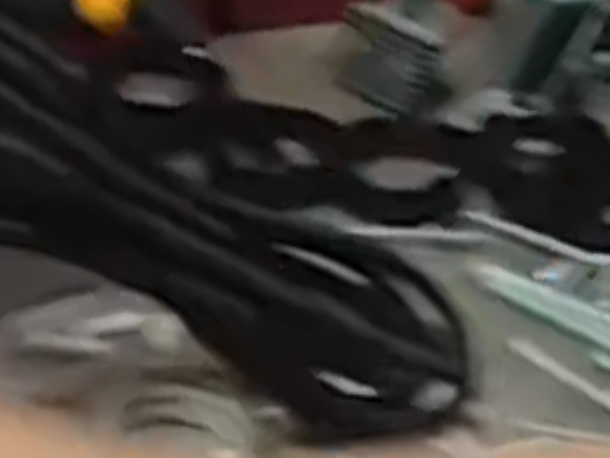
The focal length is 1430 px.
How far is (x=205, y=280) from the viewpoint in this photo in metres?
0.395

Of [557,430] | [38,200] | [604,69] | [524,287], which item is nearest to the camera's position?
[38,200]

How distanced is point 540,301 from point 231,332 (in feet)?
0.457

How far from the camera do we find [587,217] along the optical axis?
1.757 ft

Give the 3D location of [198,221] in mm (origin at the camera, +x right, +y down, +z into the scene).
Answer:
(-29, -2, 392)

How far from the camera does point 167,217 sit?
1.262 feet

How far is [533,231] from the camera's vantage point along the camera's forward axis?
1.732 feet

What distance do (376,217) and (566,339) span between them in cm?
8.5

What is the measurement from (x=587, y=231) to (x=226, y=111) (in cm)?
14.2

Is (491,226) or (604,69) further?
(604,69)

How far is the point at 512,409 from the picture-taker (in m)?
0.447

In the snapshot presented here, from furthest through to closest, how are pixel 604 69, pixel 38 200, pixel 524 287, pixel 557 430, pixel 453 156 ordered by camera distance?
pixel 604 69 → pixel 453 156 → pixel 524 287 → pixel 557 430 → pixel 38 200

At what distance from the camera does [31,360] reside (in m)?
0.447

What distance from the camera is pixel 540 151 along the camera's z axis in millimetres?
557

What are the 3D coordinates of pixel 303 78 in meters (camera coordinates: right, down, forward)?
(-0.001, -0.061, 0.589)

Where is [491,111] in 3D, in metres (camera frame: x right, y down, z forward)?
(0.072, -0.045, 0.559)

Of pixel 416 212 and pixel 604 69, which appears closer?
pixel 416 212

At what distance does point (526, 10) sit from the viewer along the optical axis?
22.12 inches

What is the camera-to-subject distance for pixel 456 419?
0.448 meters

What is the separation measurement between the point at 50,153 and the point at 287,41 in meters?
0.246

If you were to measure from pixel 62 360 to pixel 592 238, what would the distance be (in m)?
0.199

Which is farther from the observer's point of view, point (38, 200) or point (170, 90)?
point (170, 90)
